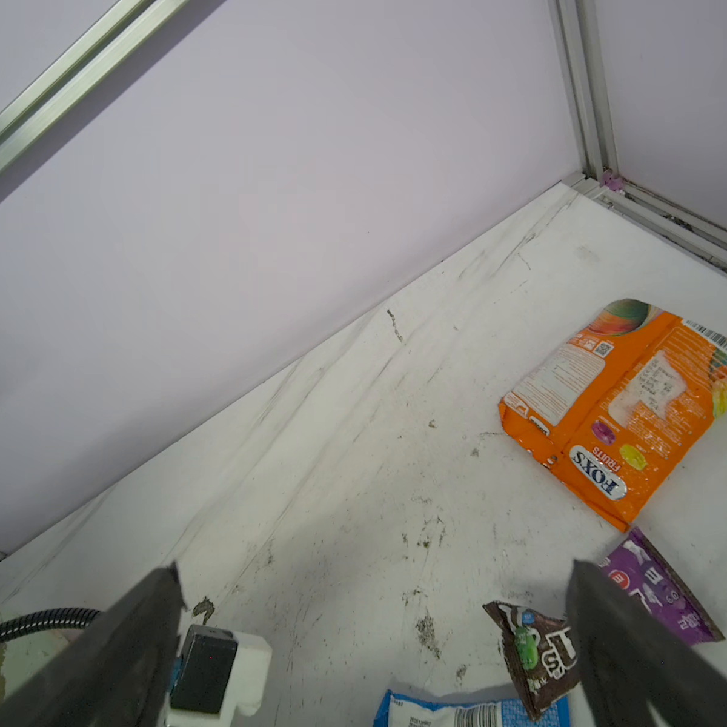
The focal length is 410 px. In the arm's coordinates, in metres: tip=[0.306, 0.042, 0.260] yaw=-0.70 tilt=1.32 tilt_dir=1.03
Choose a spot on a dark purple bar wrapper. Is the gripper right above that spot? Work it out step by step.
Dark purple bar wrapper: pixel (635, 566)
Where the gripper would land: (590, 715)
Offset right in the image: about 0.055 m
Offset up in the image: about 0.061 m
Image right, in the arm's axes = (cos(yaw), sin(yaw)) = (cos(-0.70), sin(-0.70)) = (0.765, -0.644)
Image up, in the arm's axes = (-sin(yaw), cos(yaw)) = (0.644, 0.765)
Move = offset right * image right + offset up * image up = 0.055 * (0.765, -0.644) + 0.061 * (0.644, 0.765) = (0.081, 0.011) m
New position = tip + move = (0.306, 0.042) + (0.081, 0.011) = (0.387, 0.053) m
Length of the move = sqrt(0.081^2 + 0.011^2) = 0.082 m
Lined up (within 0.02 m)? 0.082 >= 0.02, so no
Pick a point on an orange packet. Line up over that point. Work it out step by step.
Orange packet: pixel (614, 407)
Where the gripper would land: (590, 715)
Offset right in the image: about 0.084 m
Offset up in the image: about 0.155 m
Image right, in the arm's axes = (cos(yaw), sin(yaw)) = (cos(-0.70), sin(-0.70)) = (0.765, -0.644)
Image up, in the arm's axes = (-sin(yaw), cos(yaw)) = (0.644, 0.765)
Move = offset right * image right + offset up * image up = 0.084 * (0.765, -0.644) + 0.155 * (0.644, 0.765) = (0.164, 0.064) m
New position = tip + move = (0.306, 0.042) + (0.164, 0.064) = (0.470, 0.106) m
Length of the move = sqrt(0.164^2 + 0.064^2) = 0.176 m
Lined up before the move (within 0.02 m)? 0.176 >= 0.02, so no
